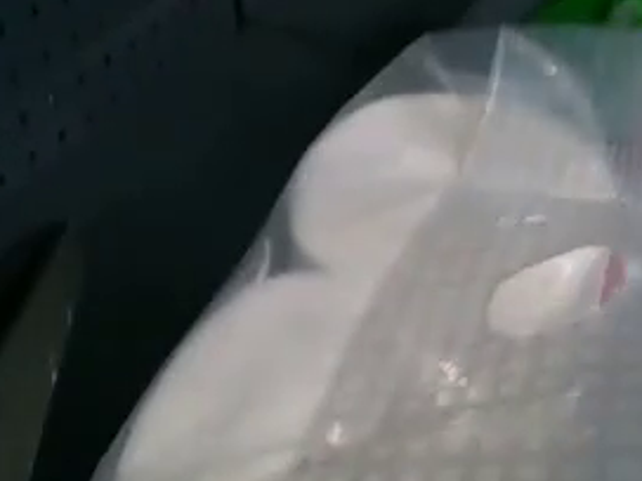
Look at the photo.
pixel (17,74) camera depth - 16 in
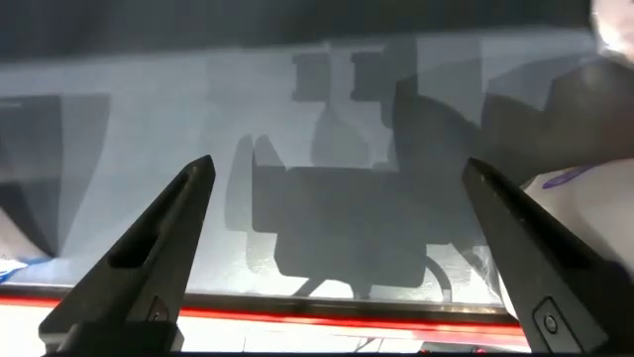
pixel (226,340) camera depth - 7 in
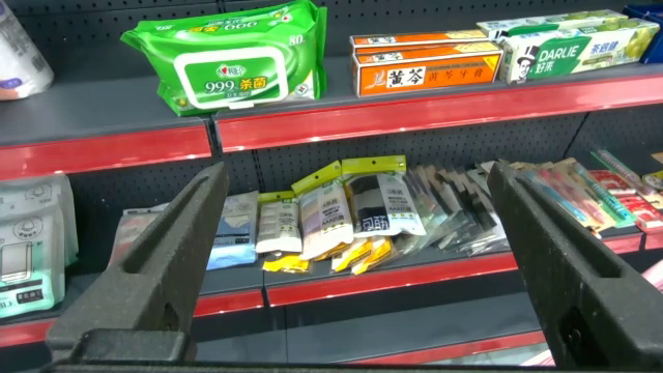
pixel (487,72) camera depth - 17 in
